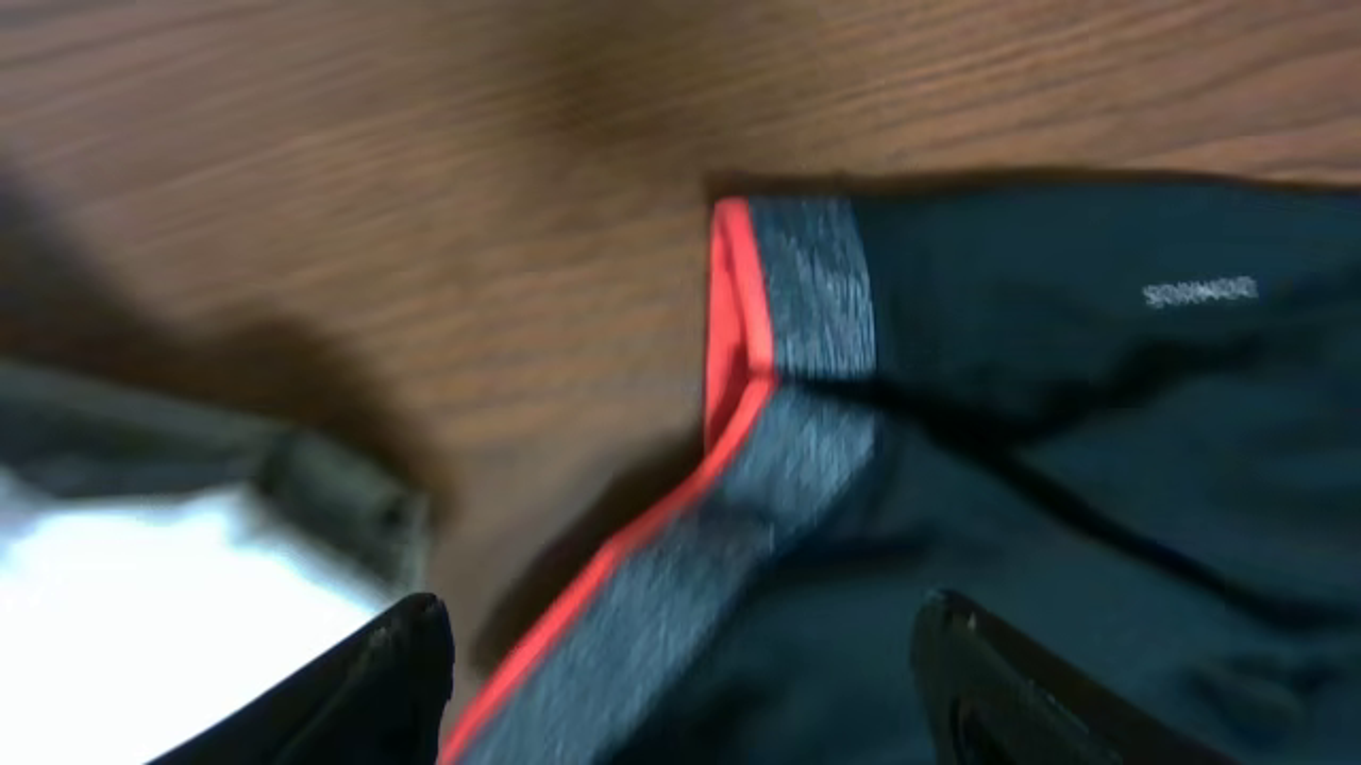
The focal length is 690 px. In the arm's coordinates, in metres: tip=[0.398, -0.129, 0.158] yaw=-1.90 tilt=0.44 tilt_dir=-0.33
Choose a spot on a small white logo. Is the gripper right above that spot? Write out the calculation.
Small white logo: pixel (1183, 294)
Where the gripper would land: (682, 465)
Offset right in the picture ≈ 0.190 m
Offset up in the picture ≈ 0.067 m
Picture right, in the arm's axes = (cos(yaw), sin(yaw)) = (cos(-1.90), sin(-1.90)) = (-0.323, -0.946)
Picture up, in the arm's axes = (-sin(yaw), cos(yaw)) = (0.946, -0.323)
Move = offset right · picture right + offset up · picture up = 0.190 · (-0.323, -0.946) + 0.067 · (0.946, -0.323) = (0.002, -0.201) m
Goal = tip + move = (0.398, -0.129) + (0.002, -0.201) = (0.400, -0.330) m
Length of the move = √(0.002² + (-0.201)²) = 0.201 m
Lined up (within 0.02 m)? 0.201 ≥ 0.02, so no
